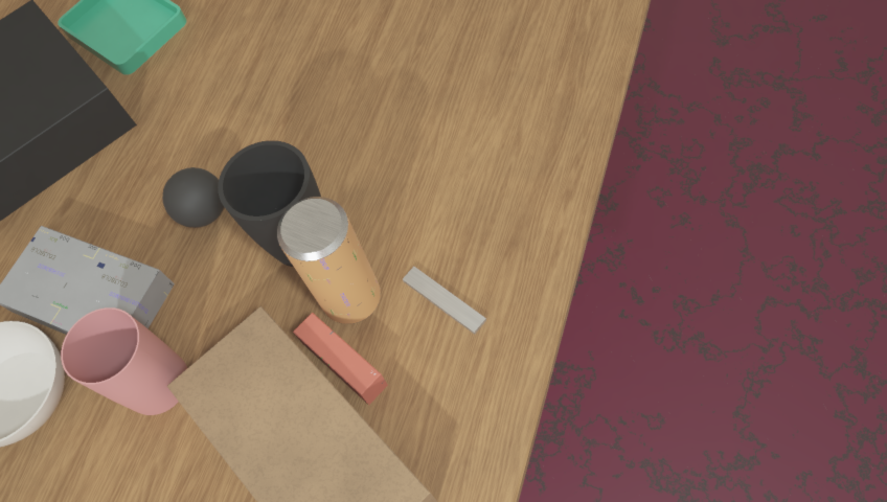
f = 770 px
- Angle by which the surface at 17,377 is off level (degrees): 0 deg
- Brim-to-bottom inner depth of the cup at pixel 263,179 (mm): 99 mm
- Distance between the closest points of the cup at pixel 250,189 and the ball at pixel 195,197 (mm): 42 mm
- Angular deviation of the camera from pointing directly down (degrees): 27 deg
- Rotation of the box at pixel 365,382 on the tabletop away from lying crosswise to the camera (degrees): 43 deg
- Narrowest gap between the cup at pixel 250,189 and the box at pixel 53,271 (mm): 88 mm
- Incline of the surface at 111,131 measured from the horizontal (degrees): 90 deg
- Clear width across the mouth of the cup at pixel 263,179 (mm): 67 mm
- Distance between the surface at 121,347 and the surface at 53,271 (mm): 108 mm
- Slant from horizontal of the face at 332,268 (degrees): 90 deg
